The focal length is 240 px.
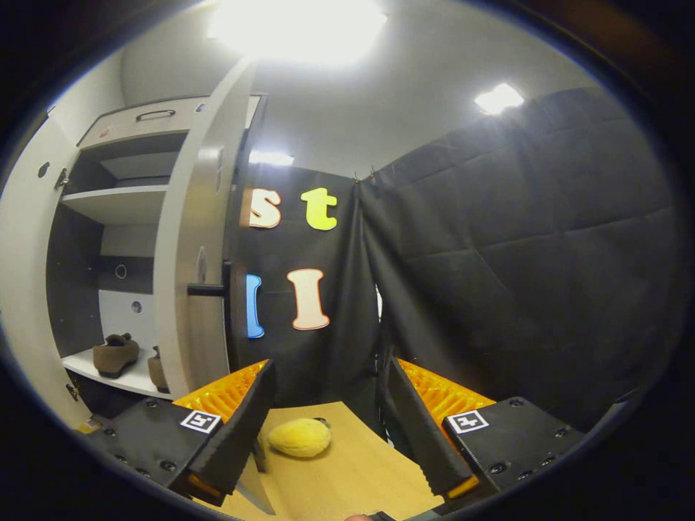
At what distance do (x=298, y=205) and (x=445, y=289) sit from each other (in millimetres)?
845

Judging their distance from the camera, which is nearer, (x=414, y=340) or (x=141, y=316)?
(x=141, y=316)

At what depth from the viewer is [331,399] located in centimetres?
95.3

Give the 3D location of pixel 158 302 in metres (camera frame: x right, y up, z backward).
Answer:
(-0.106, -0.027, -0.096)

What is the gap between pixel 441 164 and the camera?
2.746ft

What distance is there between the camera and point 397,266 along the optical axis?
1023 mm

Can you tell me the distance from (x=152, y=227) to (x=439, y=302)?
3.274 ft

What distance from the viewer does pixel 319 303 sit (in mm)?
1062

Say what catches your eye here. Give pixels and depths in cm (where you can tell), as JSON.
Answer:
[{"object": "yellow plush toy", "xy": [300, 438], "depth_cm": 42.6}, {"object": "wooden floor", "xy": [355, 470]}, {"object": "dark bar handle", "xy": [206, 290]}]

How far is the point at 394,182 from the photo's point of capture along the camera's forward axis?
1.088 metres

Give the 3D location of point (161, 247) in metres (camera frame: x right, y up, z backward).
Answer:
(-0.107, 0.010, -0.101)

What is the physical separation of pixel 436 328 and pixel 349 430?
1.728 ft

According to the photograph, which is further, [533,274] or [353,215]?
[353,215]

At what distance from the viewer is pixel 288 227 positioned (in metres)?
1.101

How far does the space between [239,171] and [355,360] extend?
1.032 m

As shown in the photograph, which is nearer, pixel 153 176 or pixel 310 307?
pixel 153 176

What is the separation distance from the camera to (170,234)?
0.345 ft

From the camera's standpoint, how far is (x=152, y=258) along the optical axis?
0.487m
